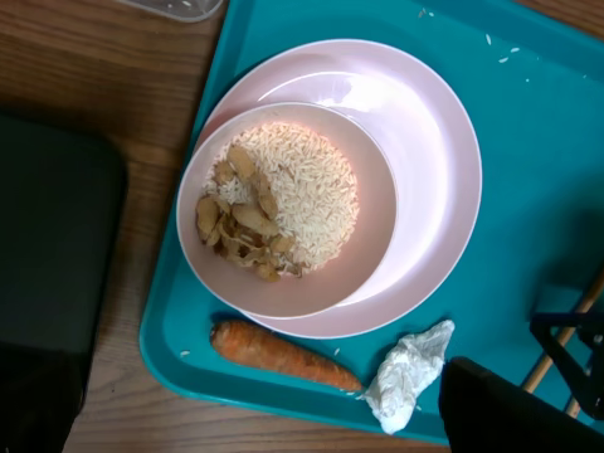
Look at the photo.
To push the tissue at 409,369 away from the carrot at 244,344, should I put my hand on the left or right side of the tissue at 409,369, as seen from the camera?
left
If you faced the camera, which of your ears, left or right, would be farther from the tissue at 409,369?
right
